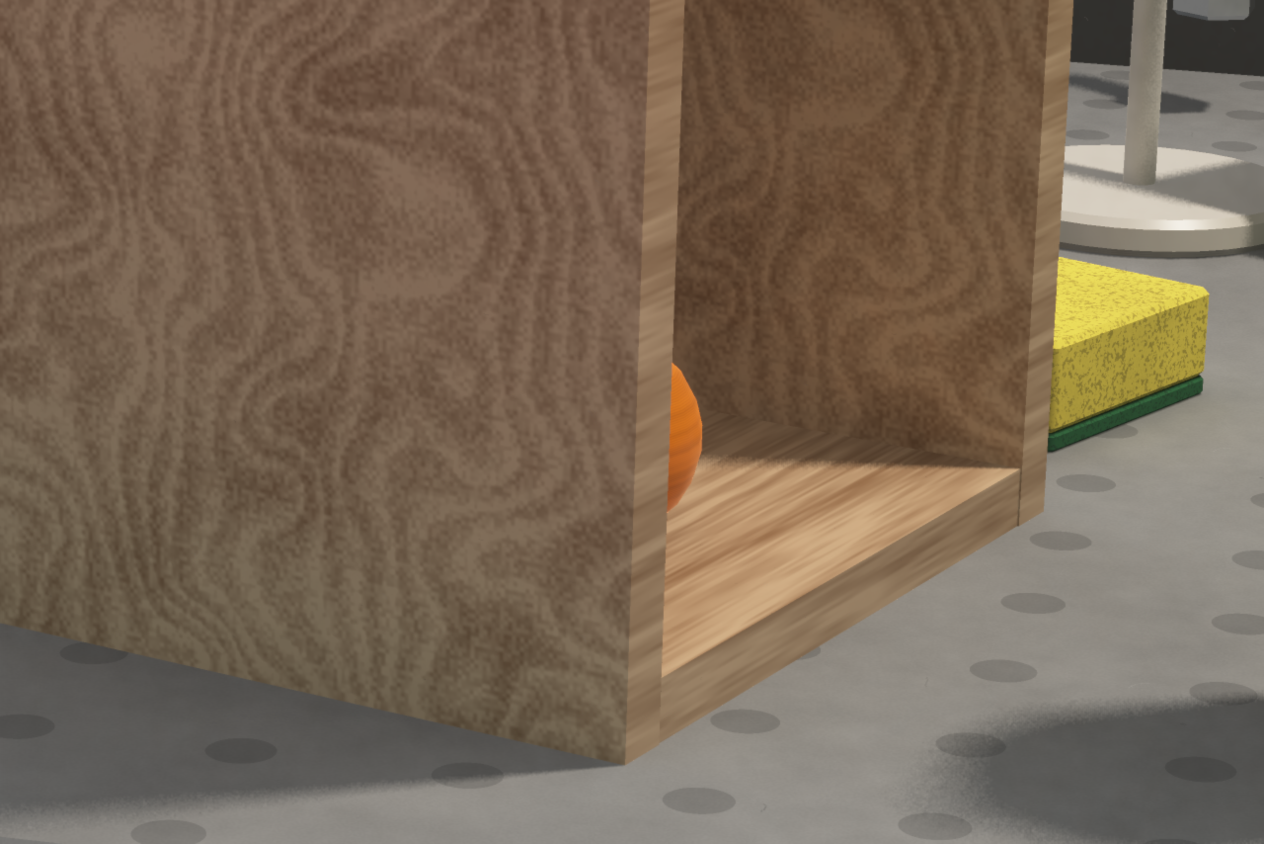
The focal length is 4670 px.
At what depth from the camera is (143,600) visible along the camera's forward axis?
1.247 m

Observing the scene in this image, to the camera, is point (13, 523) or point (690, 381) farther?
point (690, 381)

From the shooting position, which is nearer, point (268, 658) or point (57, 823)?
point (57, 823)

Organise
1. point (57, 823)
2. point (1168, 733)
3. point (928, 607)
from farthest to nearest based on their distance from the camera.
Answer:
1. point (928, 607)
2. point (1168, 733)
3. point (57, 823)

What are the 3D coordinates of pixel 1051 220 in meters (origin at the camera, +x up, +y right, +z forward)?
(0.059, 0.123, 1.367)

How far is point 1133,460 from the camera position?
1453 mm

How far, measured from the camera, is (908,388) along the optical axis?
1392 millimetres

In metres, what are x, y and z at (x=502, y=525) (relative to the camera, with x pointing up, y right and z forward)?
(-0.026, -0.033, 1.185)

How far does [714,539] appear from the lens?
1.306 metres

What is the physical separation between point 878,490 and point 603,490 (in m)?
0.203

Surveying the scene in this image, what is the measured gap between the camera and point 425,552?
1198 mm

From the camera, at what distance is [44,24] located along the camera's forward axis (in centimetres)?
121.8

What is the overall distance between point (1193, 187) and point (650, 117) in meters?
0.640

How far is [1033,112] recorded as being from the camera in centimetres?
135.0

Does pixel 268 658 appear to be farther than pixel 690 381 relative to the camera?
No

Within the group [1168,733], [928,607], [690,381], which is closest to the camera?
[1168,733]

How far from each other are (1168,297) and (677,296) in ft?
0.582

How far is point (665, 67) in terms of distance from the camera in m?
1.140

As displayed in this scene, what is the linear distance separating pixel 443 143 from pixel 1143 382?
393 mm

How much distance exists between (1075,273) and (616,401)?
0.402m

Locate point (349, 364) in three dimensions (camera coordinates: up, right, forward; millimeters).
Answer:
(15, -72, 1196)

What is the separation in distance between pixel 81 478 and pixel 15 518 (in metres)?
0.027

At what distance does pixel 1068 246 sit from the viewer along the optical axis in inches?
67.06
